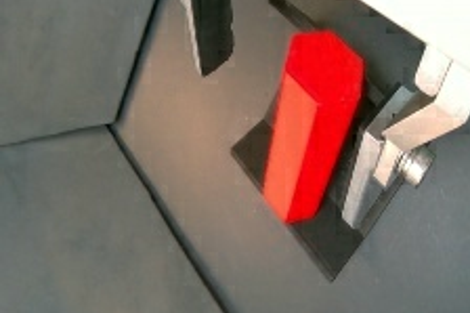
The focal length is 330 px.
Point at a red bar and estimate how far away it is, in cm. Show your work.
Pixel: (324, 78)
Edges: (276, 120), (344, 134)
Apparent size = √((344 - 276)² + (134 - 120)²) = 69 px
Real size ≈ 4.2 cm
Depth = focal length × real size / apparent size = 330 × 4.2 / 69 = 20.1 cm
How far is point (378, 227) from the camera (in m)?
0.26
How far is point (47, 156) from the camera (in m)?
0.41
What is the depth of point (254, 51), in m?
0.31
